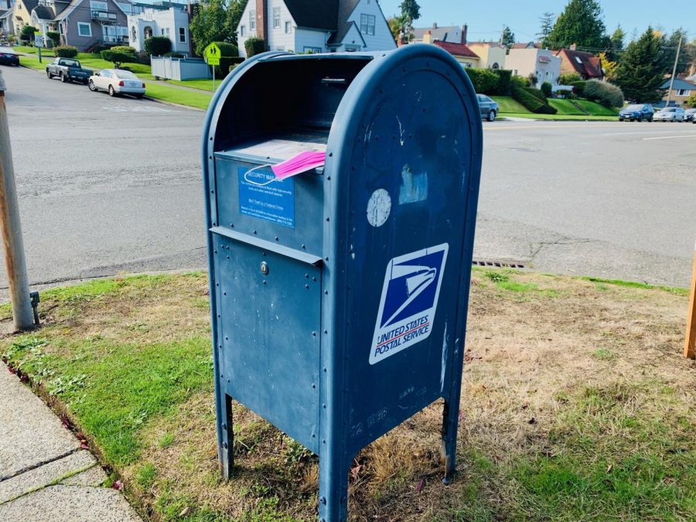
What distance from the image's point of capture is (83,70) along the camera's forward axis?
31922 millimetres

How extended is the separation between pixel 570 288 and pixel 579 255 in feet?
5.29

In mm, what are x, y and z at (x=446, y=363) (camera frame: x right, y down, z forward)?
(459, 475, 2600)

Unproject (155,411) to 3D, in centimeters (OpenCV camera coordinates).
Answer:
(-109, 85, 317)

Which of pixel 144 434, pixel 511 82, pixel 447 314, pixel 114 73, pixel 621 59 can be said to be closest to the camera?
pixel 447 314

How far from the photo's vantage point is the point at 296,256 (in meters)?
2.03

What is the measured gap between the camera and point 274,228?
2.13m

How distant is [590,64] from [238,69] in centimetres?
8781

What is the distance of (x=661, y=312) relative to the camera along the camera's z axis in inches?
182

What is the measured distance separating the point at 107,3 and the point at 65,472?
224 feet

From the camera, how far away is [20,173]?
9383 millimetres

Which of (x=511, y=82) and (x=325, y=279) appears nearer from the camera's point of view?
(x=325, y=279)

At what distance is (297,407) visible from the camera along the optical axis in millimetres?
2264

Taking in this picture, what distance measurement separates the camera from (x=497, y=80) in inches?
1673

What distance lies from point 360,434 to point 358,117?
1248mm

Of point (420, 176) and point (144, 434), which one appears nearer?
point (420, 176)

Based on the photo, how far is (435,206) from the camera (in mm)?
2266

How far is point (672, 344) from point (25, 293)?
4684mm

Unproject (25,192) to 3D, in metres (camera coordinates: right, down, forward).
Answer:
(-4.73, -1.00, 8.19)

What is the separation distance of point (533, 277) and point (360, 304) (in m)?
4.05

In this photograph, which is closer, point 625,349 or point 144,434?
point 144,434

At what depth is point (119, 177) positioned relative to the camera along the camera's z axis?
31.4 feet

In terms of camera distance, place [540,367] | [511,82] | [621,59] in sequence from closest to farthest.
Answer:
[540,367] → [511,82] → [621,59]
